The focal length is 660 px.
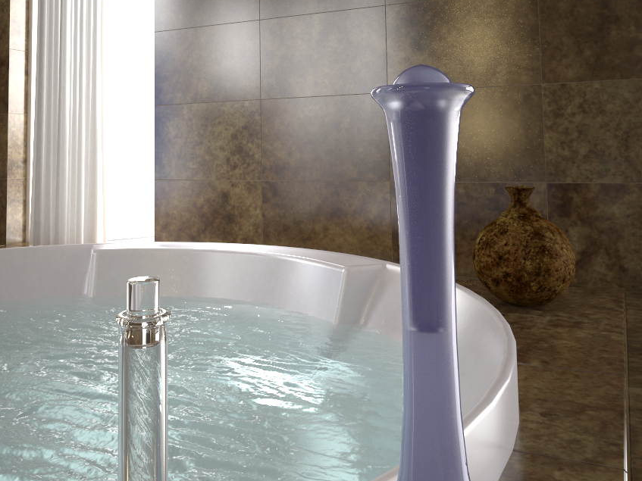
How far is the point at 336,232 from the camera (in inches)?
109

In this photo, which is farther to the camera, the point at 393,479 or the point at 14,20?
the point at 14,20

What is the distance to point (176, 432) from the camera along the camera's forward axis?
3.37 feet

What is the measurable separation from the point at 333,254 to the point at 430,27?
1.16 metres

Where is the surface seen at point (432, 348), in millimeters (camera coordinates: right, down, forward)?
(54, 51, 341)

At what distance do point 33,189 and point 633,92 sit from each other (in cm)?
281

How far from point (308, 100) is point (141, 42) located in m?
1.68

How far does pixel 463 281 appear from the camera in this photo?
73.5 inches

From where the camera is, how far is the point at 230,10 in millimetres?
2834

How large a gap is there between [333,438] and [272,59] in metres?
2.07

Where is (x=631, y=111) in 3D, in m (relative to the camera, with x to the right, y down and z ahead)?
(1.07, -0.44, 2.24)

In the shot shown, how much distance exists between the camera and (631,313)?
6.58 ft

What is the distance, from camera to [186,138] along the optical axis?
3.01m

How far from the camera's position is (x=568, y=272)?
59.9 inches

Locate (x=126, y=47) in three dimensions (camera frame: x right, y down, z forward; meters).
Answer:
(-1.19, -1.16, 3.83)

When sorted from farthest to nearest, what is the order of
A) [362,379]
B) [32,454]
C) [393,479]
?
1. [362,379]
2. [32,454]
3. [393,479]

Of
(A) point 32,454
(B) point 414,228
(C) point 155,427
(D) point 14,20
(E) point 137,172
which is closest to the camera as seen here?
(B) point 414,228

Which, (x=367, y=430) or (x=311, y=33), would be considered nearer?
(x=367, y=430)

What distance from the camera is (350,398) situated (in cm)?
117

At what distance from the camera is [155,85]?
3.05m

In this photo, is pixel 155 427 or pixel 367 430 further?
pixel 367 430

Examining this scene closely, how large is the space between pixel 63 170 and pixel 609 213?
2505mm

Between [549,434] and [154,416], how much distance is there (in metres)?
0.69
